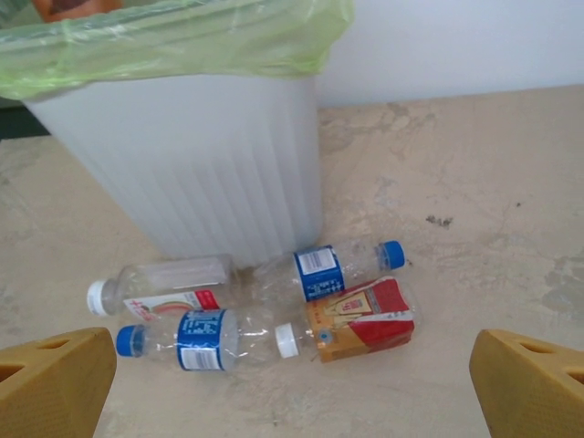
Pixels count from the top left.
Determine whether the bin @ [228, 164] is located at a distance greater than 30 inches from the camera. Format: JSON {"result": false}
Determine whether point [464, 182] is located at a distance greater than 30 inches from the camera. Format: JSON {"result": false}
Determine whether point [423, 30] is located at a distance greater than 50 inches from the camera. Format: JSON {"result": false}
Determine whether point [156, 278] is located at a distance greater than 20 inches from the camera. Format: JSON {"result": false}
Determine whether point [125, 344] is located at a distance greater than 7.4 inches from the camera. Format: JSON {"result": true}
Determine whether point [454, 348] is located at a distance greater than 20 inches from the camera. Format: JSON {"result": false}
